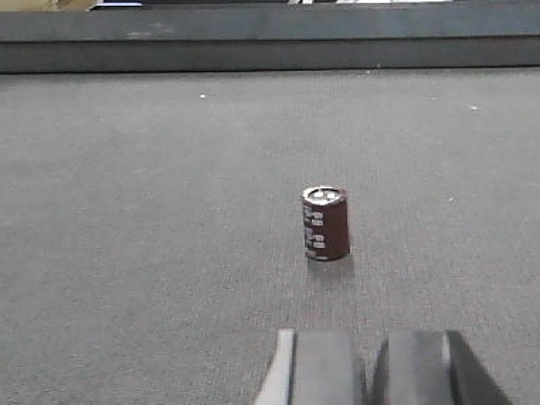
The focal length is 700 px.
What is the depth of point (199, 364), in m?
0.359
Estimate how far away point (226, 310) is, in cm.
40.2
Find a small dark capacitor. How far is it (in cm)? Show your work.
Position in the image: (325, 225)
Edges: (323, 185), (328, 260)
Size in the image = √((328 − 323)² + (260 − 185)²) = 75 px
Actual size ≈ 4.9 cm
Depth = focal length × actual size / size in the image = 700 × 4.9 / 75 = 45.7 cm
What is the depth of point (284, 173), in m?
0.587
